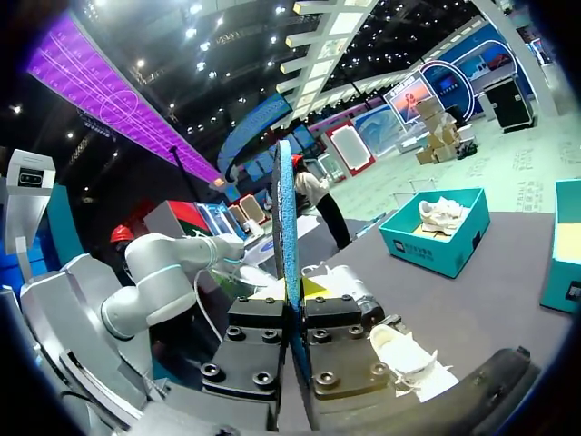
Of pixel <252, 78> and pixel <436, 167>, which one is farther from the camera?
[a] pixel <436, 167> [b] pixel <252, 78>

[b]

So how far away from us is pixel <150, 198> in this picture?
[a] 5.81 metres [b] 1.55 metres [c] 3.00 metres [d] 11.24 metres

[a]

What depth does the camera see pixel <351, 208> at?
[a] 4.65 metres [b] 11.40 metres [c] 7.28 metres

[a]

